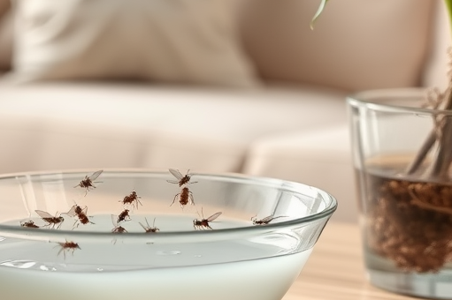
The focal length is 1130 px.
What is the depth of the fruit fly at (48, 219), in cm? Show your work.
Edge pixels: (35, 212), (64, 218)
Physical span: about 2.0 cm
Span in pixels = sqrt((64 - 35)^2 + (218 - 212)^2) = 30 px
Distance from the camera = focal length * physical span / span in pixels = 1130 * 2.0 / 30 = 75.3 cm
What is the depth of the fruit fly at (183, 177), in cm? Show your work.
Edge pixels: (168, 169), (197, 182)
Physical span: about 2.3 cm
Span in pixels = sqrt((197 - 168)^2 + (182 - 169)^2) = 32 px
Distance from the camera = focal length * physical span / span in pixels = 1130 * 2.3 / 32 = 81.2 cm
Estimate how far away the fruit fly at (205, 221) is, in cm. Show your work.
Edge pixels: (192, 223), (221, 214)
Physical span: about 2.1 cm
Span in pixels = sqrt((221 - 192)^2 + (223 - 214)^2) = 30 px
Distance from the camera = focal length * physical span / span in pixels = 1130 * 2.1 / 30 = 79.1 cm
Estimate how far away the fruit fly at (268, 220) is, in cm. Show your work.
Edge pixels: (250, 219), (286, 216)
Physical span: about 2.5 cm
Span in pixels = sqrt((286 - 250)^2 + (219 - 216)^2) = 36 px
Distance from the camera = focal length * physical span / span in pixels = 1130 * 2.5 / 36 = 78.5 cm
